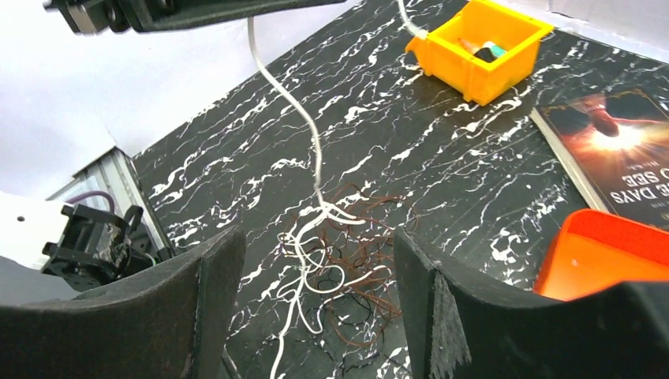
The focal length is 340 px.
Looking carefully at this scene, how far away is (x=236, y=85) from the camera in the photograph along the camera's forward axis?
0.702 meters

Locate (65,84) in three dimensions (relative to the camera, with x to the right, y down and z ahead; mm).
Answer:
(-449, -181, 563)

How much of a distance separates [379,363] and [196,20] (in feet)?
1.153

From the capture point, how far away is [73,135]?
0.618 meters

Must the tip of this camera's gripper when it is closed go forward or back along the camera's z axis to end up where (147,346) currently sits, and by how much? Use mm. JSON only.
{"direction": "back", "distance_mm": 78}

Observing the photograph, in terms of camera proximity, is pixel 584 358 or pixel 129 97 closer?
pixel 584 358

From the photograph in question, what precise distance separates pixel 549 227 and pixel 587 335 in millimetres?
416

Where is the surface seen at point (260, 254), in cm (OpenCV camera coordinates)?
(-10.2, 8.4, 46.9)

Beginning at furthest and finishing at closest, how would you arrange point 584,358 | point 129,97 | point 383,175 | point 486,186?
1. point 129,97
2. point 383,175
3. point 486,186
4. point 584,358

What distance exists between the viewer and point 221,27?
65.6cm

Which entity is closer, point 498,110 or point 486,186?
point 486,186

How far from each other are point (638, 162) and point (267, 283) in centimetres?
47.3

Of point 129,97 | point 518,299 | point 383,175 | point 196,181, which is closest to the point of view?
point 518,299

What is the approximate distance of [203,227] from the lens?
51.9cm

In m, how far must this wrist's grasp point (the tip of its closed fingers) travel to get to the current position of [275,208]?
0.364

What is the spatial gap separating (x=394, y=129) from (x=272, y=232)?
0.242 m

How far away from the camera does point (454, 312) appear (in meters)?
0.077

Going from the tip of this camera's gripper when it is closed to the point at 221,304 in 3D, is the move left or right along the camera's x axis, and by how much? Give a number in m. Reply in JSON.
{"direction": "left", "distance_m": 0.031}

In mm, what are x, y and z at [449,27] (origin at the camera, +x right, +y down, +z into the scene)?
(195, -283, 581)

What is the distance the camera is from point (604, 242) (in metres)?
0.366

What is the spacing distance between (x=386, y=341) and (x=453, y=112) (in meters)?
0.346

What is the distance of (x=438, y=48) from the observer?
51.2 centimetres

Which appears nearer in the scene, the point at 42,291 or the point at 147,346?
the point at 147,346

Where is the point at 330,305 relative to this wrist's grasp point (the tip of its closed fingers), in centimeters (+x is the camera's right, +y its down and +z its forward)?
(0.3, 11.7, 25.8)

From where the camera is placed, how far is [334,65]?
657 millimetres

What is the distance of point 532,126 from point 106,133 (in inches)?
29.00

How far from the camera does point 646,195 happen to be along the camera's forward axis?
0.377 metres
